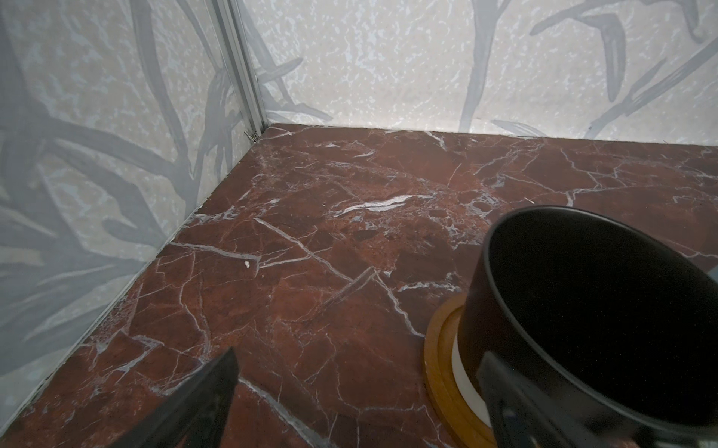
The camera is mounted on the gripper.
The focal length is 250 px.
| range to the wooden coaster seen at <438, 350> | 18 cm |
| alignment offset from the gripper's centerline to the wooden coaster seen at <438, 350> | Right by 6 cm, down by 7 cm |
